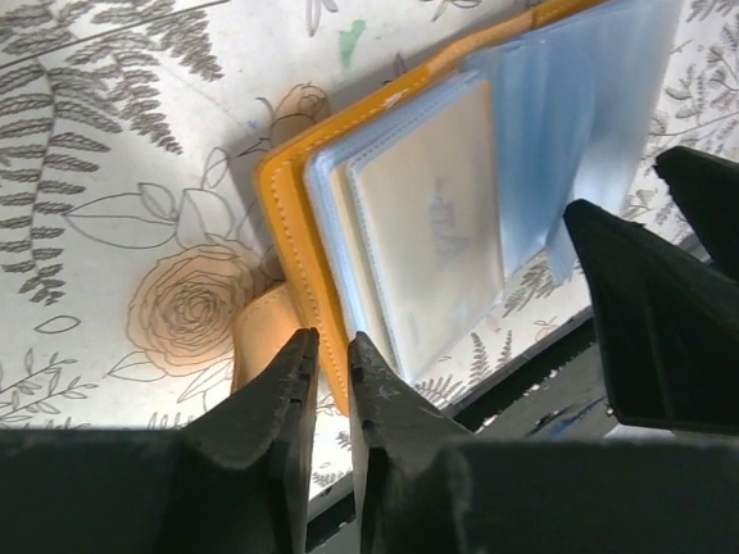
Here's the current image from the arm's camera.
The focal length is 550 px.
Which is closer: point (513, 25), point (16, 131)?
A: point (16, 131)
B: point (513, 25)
A

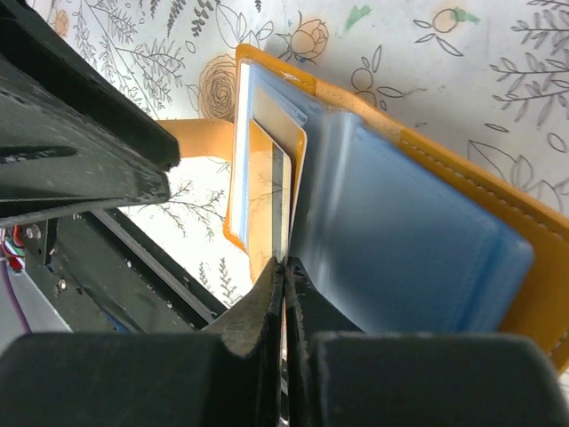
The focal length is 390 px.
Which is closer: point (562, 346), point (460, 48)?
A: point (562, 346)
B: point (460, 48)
A

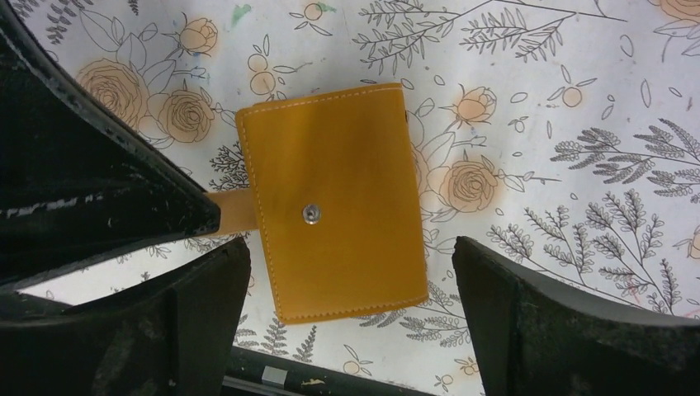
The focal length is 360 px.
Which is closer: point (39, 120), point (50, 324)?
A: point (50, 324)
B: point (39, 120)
A

